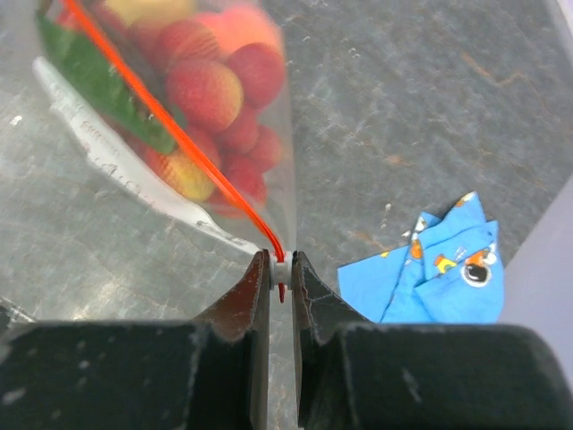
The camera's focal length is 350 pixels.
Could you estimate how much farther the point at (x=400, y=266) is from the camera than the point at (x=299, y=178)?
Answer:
65 mm
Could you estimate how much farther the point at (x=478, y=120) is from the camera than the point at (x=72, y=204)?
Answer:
161 mm
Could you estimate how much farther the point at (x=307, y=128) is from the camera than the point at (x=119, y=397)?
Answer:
346 mm
